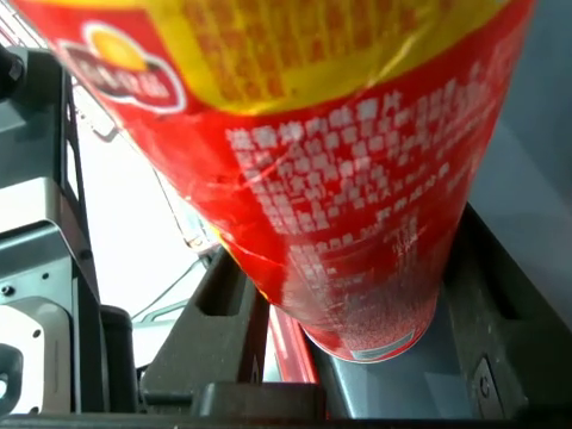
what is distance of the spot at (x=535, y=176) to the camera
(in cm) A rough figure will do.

19 cm.

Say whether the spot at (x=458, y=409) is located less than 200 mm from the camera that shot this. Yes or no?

Yes.

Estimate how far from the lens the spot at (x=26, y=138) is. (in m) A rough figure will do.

0.43 m.

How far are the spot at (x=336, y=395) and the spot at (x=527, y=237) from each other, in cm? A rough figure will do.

12 cm.

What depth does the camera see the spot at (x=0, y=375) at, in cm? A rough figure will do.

35 cm.

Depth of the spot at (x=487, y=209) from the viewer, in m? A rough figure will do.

0.19 m.

